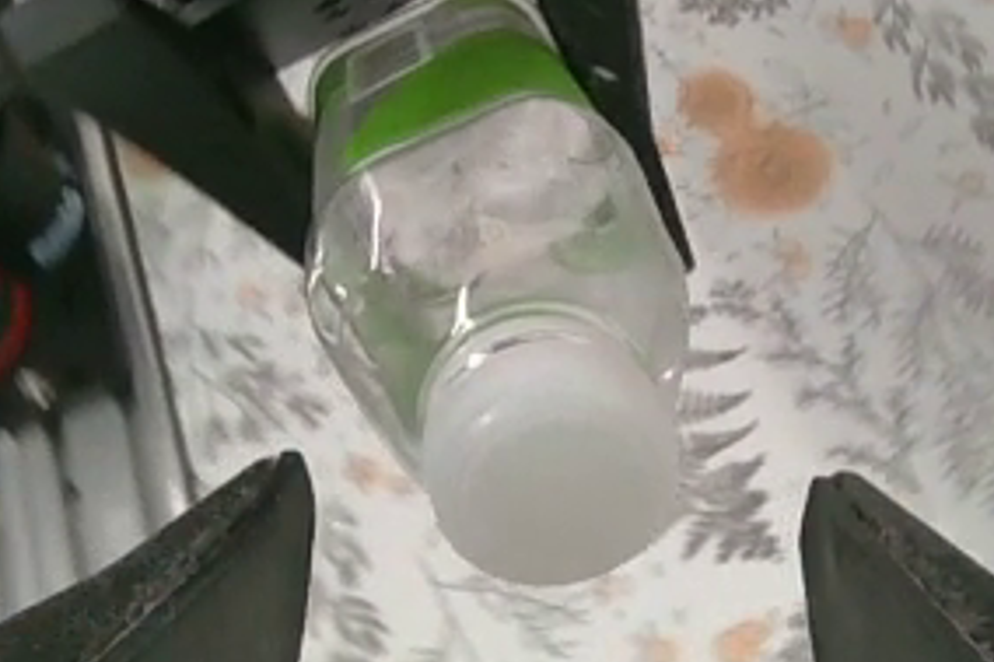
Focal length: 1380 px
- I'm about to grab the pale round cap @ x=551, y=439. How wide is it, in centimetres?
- 3.3 centimetres
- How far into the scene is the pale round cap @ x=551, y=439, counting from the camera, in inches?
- 6.8 inches
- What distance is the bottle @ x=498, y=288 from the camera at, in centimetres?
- 19.5 centimetres
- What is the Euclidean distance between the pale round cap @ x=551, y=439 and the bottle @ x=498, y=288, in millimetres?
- 31 millimetres
